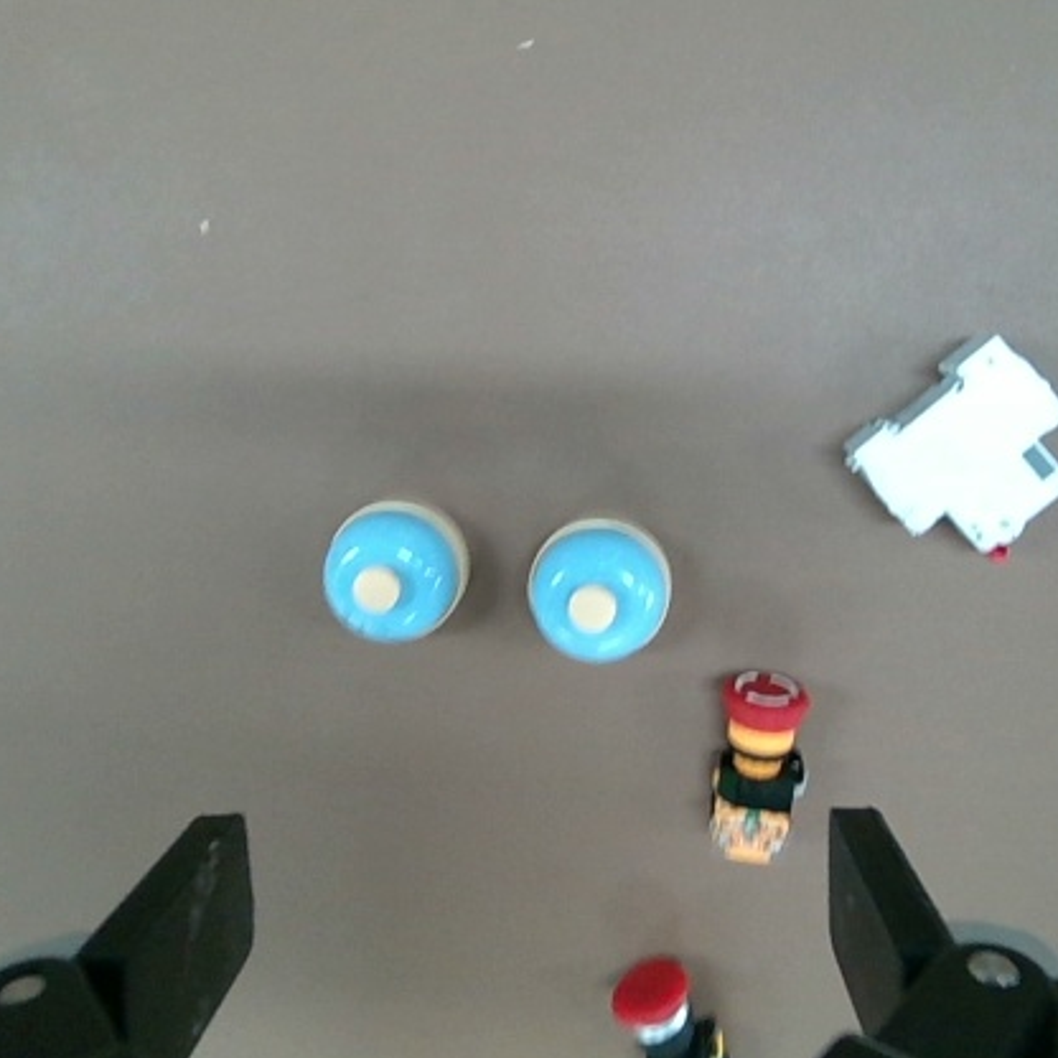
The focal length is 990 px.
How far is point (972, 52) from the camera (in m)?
0.402
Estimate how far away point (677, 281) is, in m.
0.429
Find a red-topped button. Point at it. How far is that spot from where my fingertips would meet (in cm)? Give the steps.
Where the fingertips would meet: pixel (539, 827), depth ≈ 16.4 cm
Red-topped button: pixel (652, 993), depth ≈ 45.4 cm
Forward = object depth − fingertip depth = 45.4 − 16.4 = 29.0 cm
Right of the fingertips ≈ 3.3 cm
Down from the fingertips ≈ 18.3 cm
Total distance = √(forward² + right² + down²) = √(29.0² + 3.3² + 18.3²) = 34.4 cm
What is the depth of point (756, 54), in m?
0.411
